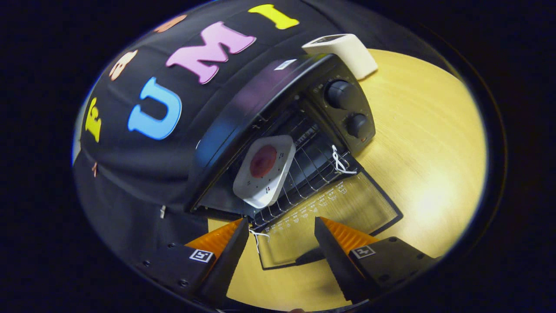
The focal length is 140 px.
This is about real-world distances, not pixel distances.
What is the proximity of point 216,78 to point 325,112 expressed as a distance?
616 mm

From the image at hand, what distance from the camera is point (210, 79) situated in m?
0.483

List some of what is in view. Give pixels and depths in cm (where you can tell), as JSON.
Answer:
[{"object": "wire rack", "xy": [312, 165]}, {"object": "white square plate", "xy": [265, 171]}, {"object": "white string", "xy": [339, 164]}, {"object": "wooden table", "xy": [425, 143]}, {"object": "toaster oven", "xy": [260, 108], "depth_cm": 12.3}]

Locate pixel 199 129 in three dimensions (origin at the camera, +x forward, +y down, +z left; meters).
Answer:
(0.618, -0.188, 0.416)

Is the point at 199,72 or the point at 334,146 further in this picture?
the point at 199,72

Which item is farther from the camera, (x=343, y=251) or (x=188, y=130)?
(x=188, y=130)

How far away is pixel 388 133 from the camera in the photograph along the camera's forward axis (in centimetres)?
21.0

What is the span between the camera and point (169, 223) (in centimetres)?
53.1

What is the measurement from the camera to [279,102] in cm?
12.2

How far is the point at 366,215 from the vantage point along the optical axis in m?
0.184

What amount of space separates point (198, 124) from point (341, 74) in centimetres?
68.9

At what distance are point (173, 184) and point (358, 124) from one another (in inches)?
39.94

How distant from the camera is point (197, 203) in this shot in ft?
0.571

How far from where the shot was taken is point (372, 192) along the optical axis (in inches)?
7.66

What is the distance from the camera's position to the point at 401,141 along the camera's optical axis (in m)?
0.186

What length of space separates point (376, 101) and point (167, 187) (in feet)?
3.736

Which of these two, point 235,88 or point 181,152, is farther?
point 181,152

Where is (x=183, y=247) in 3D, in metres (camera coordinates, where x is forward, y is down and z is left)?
(0.062, 0.068, 0.069)
